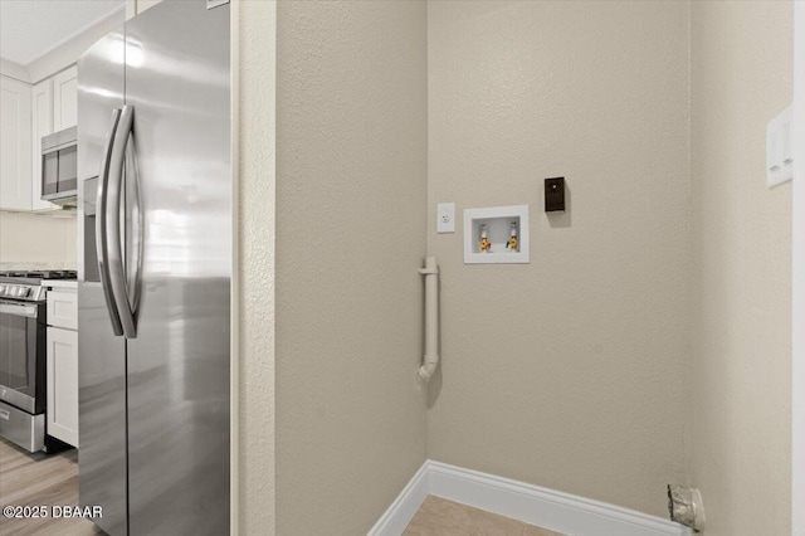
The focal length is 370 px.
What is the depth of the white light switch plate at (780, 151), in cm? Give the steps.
Edges: (778, 113), (778, 185)
True span ≈ 11.8 cm
Span in the image = 185 − 113 = 72 px
Distance from the camera = focal length × true span / span in the image = 370 × 11.8 / 72 = 60.6 cm
